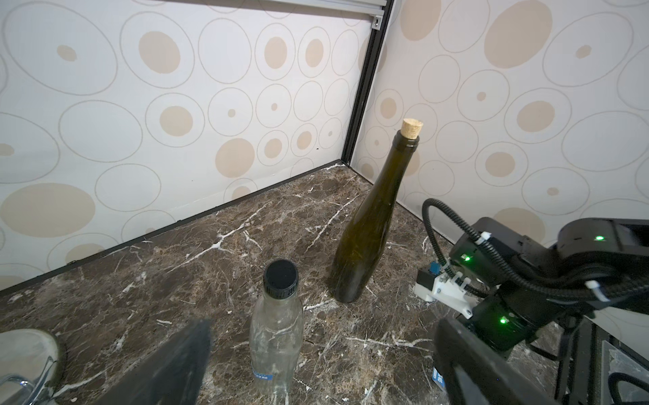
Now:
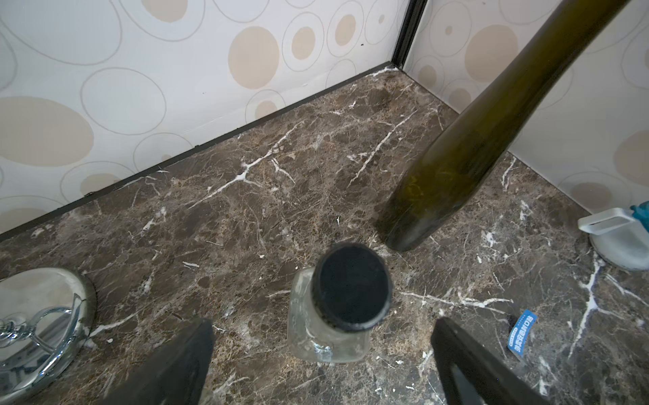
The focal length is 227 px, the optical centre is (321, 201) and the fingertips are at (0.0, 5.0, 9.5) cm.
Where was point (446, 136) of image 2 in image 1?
[359, 213]
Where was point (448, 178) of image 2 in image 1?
[363, 240]
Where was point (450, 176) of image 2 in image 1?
[363, 239]
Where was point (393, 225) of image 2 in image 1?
[338, 280]
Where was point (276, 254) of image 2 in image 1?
[242, 309]
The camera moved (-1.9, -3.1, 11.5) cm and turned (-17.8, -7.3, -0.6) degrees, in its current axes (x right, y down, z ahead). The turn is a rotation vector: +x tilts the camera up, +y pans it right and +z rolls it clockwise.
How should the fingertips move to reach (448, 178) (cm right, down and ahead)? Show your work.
Same point in image 1: (363, 240)
Lens distortion: small
Without the rotation = (363, 240) rotated by (17.8, 7.3, 0.6) degrees = (394, 170)
Disparity in x = 394 - 448 = -54 px
Pixels from centre = 394 - 321 = 73 px
Depth = (focal length * move right - pixels from centre * move ahead) / disparity = (227 * (-1.9) - 73 * 11.5) / (-54) = (-431.3 - 839.5) / (-54) = -1270.8 / (-54) = 23.5 cm
Right of the camera ~ 13.1 cm
Down from the camera ~ -2.2 cm
From the fingertips = (right, down, depth) - fingertips = (13.1, -2.2, 23.5) - (0.0, 5.0, 9.5) = (13.1, -7.2, 14.0) cm
Is that point where the fingertips would close? no
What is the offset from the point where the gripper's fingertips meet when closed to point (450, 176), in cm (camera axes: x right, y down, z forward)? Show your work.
Same point in image 1: (363, 239)
Lens distortion: small
Without the rotation = (363, 239) rotated by (17.8, 7.3, 0.6) degrees = (394, 168)
Disparity in x = 394 - 450 = -56 px
Pixels from centre = 394 - 321 = 73 px
Depth = (focal length * move right - pixels from centre * move ahead) / disparity = (227 * (-1.9) - 73 * 11.5) / (-56) = (-431.3 - 839.5) / (-56) = -1270.8 / (-56) = 22.7 cm
Right of the camera = (x - centre x) * depth / focal length = (450 - 321) * 22.7 / 227 = 12.9 cm
Down from the camera = (y - centre y) * depth / focal length = (176 - 201) * 22.7 / 227 = -2.5 cm
From the fingertips = (right, down, depth) - fingertips = (12.9, -2.5, 22.7) - (0.0, 5.0, 9.5) = (12.9, -7.5, 13.2) cm
Is that point where the fingertips would close? no
